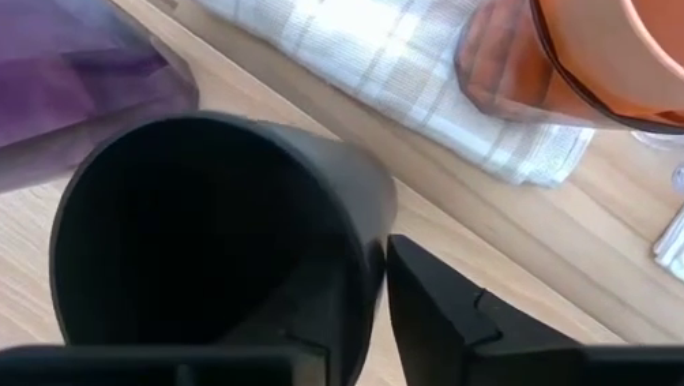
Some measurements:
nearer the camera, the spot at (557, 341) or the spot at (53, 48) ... the spot at (557, 341)
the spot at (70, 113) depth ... 11.4 cm
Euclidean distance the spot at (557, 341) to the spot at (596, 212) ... 23.1 cm
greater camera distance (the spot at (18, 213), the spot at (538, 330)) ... the spot at (18, 213)
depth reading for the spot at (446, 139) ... 24.0 cm
